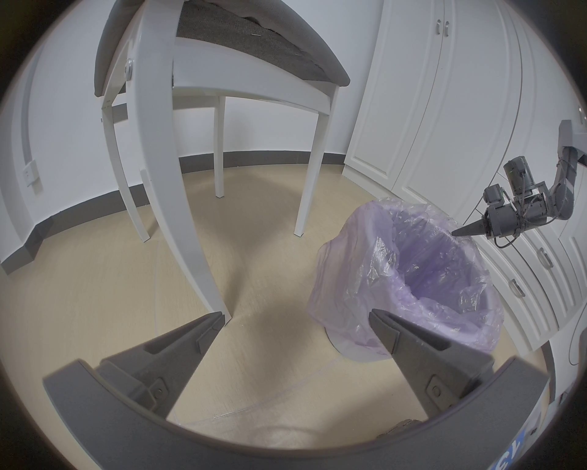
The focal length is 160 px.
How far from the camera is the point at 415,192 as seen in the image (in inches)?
25.26

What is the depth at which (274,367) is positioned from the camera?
236mm

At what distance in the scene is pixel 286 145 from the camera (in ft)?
3.105

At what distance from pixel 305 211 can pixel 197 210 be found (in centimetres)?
39.7

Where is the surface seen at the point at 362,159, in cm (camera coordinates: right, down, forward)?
(43.3, -46.3, 86.2)

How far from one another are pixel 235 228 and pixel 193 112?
659 millimetres

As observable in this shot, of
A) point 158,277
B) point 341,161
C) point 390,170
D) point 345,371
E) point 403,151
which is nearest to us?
point 345,371

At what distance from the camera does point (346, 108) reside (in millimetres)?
925

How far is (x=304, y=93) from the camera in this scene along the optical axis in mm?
173

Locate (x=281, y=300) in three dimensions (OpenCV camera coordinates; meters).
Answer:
(-0.024, 0.145, 0.342)

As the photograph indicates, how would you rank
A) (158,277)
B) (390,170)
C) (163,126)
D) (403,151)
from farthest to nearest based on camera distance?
(390,170) > (403,151) > (158,277) > (163,126)

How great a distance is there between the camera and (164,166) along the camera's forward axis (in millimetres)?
84

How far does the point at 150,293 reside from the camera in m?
0.282

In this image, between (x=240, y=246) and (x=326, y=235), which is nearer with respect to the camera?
(x=240, y=246)

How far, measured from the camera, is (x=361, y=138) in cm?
82.3

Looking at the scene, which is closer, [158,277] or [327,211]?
[158,277]

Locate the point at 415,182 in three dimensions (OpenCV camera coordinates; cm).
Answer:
(60.4, -25.7, 62.6)

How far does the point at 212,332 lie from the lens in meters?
0.077

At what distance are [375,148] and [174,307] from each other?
43.06 inches

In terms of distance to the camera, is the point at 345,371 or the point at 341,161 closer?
the point at 345,371

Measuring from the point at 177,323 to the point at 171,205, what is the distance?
29.2 cm

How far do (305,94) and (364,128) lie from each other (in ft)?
2.787

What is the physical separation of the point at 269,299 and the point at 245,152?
0.842 m
